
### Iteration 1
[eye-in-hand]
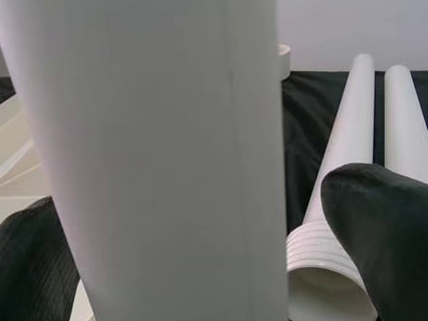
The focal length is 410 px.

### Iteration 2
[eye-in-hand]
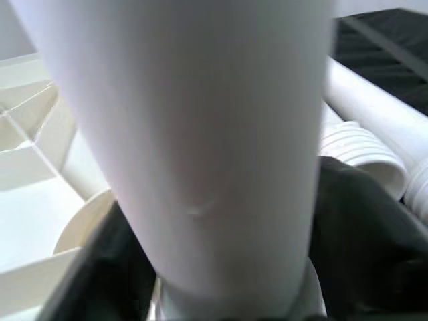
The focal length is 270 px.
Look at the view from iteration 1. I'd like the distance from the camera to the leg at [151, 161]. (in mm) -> 58
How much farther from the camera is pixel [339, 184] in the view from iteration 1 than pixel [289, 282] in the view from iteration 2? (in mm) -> 33
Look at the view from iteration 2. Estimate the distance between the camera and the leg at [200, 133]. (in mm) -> 49
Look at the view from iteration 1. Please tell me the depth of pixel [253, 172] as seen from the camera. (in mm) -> 64
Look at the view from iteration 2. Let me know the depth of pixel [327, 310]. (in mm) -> 64
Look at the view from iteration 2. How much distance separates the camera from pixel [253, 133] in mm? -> 51
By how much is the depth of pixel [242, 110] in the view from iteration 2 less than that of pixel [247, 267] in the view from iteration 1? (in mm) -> 20
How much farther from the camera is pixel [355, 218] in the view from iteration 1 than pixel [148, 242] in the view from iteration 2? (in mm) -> 27
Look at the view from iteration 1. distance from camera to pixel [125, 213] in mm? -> 60
